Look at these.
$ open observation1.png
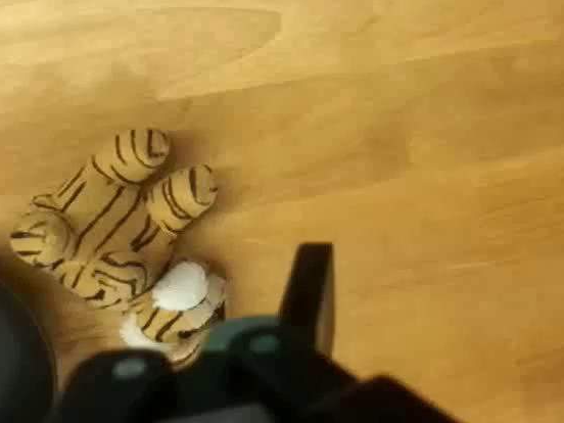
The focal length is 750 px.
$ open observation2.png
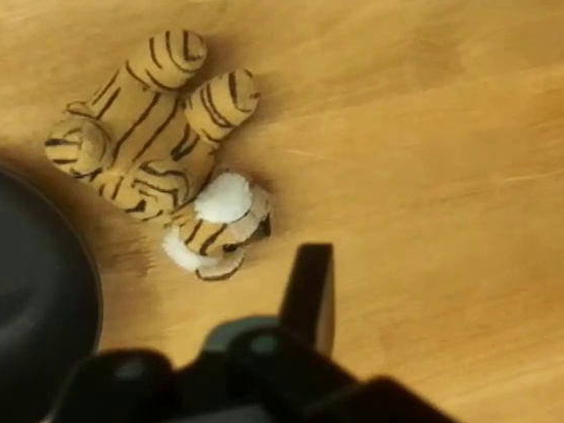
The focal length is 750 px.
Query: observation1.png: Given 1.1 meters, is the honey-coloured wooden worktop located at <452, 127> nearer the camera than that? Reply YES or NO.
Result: YES
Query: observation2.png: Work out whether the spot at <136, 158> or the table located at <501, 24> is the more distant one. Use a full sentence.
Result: Between the spot at <136, 158> and the table located at <501, 24>, the greater distance from the camera belongs to the table located at <501, 24>.
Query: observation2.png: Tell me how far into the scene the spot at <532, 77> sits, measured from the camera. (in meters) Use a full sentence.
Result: In camera coordinates, the spot at <532, 77> has a depth of 0.461 meters.
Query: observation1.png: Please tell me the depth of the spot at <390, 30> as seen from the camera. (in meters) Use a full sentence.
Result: From where the picture was taken, the spot at <390, 30> is about 0.476 meters away.
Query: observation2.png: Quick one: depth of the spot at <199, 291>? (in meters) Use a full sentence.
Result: From the lens, the spot at <199, 291> is about 0.484 meters away.
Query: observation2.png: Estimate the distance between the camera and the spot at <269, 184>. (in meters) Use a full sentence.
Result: From where the picture was taken, the spot at <269, 184> is about 0.467 meters away.
